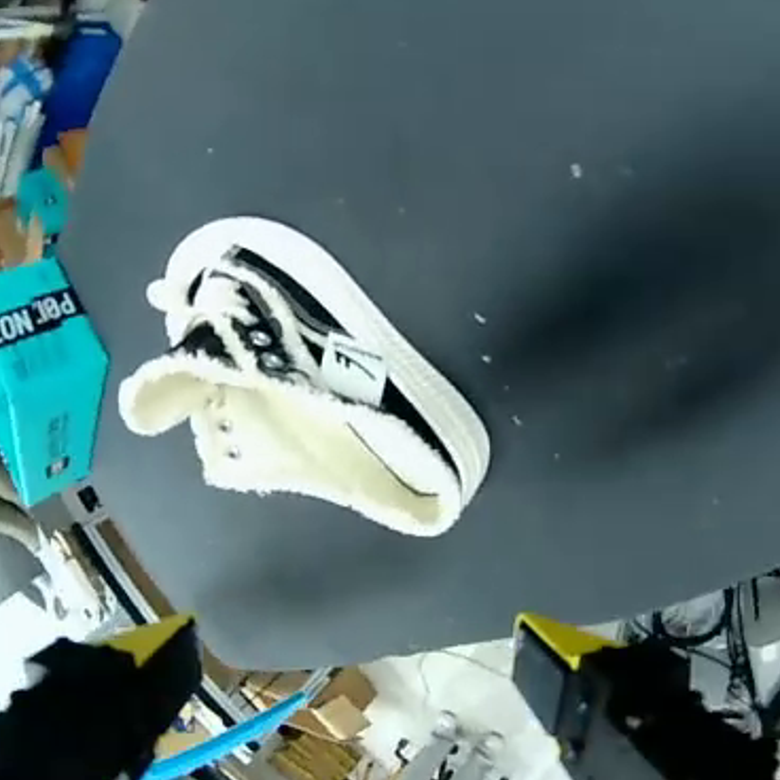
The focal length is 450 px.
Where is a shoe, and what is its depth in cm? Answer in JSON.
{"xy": [306, 397], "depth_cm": 20.4}
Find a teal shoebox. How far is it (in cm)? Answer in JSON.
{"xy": [41, 361], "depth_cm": 44.0}
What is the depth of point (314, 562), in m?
0.416
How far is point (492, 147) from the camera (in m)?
0.178
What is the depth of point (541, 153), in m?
0.166
